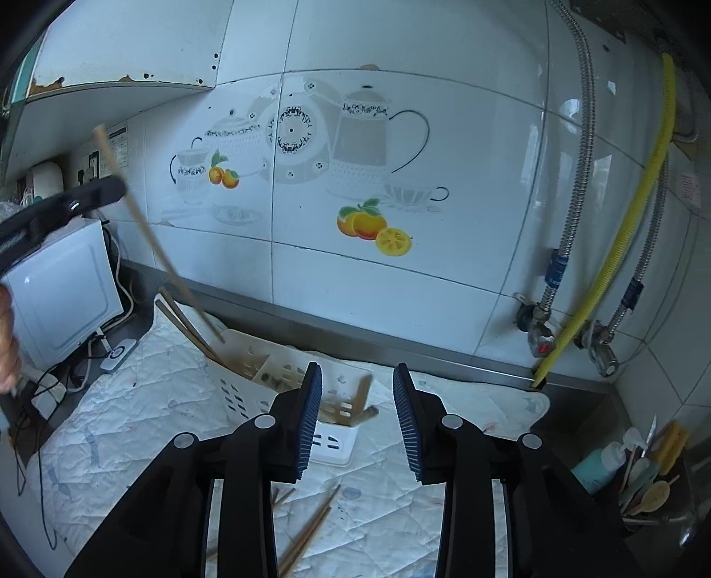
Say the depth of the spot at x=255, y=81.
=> 26.7 cm
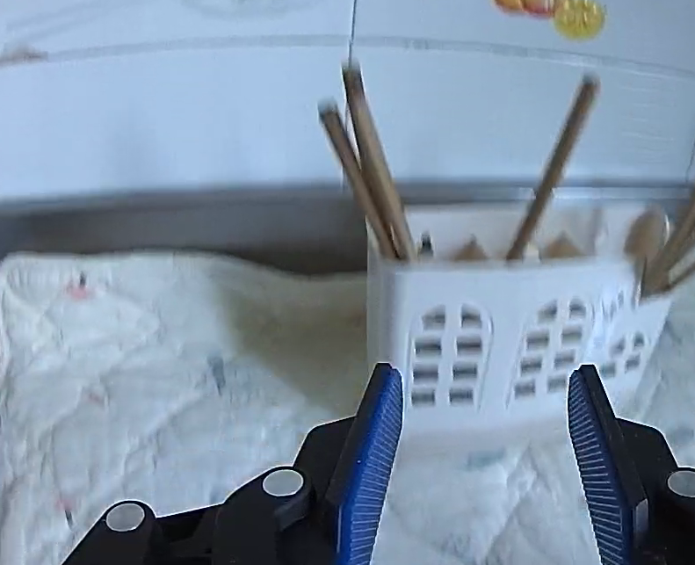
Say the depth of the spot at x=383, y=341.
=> 28.6 cm
